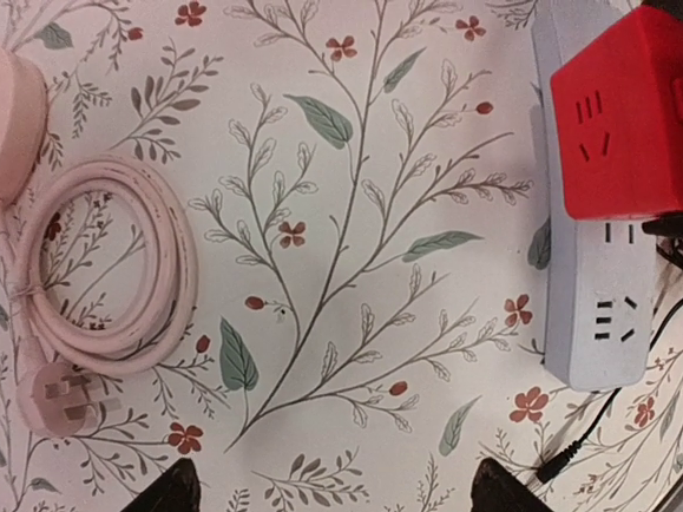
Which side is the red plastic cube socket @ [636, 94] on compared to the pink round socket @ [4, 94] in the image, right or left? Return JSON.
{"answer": "right"}
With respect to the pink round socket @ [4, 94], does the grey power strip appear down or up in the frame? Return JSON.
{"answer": "down"}
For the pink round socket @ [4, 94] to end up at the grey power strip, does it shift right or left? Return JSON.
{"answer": "right"}
